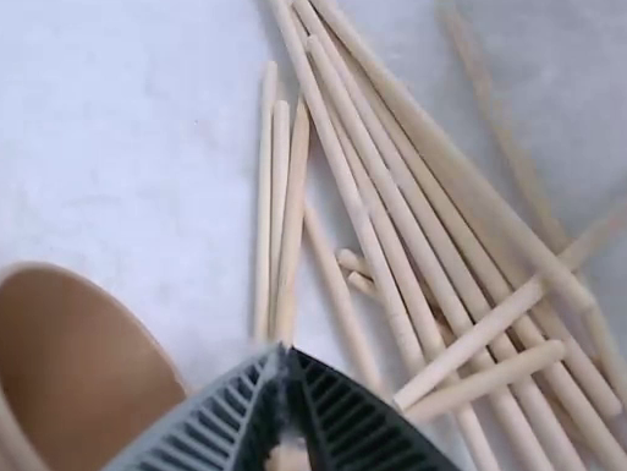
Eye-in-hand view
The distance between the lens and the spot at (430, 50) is 7.6 in.
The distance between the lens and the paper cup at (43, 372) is 5.9 in.
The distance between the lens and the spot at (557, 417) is 5.5 in.
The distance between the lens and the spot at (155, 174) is 7.6 in.
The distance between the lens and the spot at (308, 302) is 6.5 in.
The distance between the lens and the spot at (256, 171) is 7.4 in.
